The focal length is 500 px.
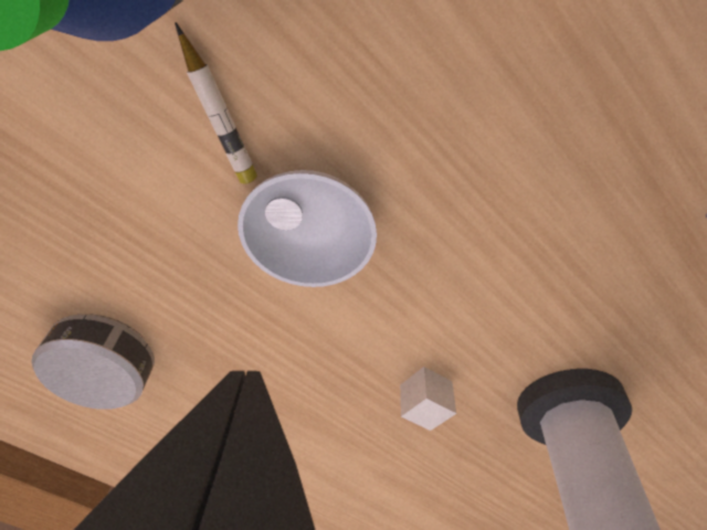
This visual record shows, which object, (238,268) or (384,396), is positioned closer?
(238,268)

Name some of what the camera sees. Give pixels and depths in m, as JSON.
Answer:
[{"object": "bowl", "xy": [320, 232], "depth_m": 0.327}, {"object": "coin", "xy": [284, 213], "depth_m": 0.314}, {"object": "marker", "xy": [217, 110], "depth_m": 0.270}, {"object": "cube", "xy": [428, 399], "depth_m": 0.391}, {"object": "can", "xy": [94, 361], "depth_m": 0.375}]

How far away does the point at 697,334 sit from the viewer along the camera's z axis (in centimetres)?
37.6

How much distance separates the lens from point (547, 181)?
301mm

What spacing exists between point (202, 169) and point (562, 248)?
23.9cm

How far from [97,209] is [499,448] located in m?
0.413

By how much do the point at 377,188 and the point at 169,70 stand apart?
0.439 ft

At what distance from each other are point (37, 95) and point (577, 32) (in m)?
0.292

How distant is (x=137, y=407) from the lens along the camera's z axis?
47.3 centimetres

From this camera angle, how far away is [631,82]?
10.29 inches

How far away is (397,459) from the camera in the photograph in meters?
0.511

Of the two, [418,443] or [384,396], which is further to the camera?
[418,443]

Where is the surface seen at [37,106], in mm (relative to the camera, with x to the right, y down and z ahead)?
(-181, -91, 285)

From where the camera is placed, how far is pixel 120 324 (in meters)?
0.391

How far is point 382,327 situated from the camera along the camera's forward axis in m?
0.388

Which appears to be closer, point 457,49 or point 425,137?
point 457,49

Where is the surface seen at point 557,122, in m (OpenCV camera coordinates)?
(0.113, -0.080, 0.277)

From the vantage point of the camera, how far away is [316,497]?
1.873 ft
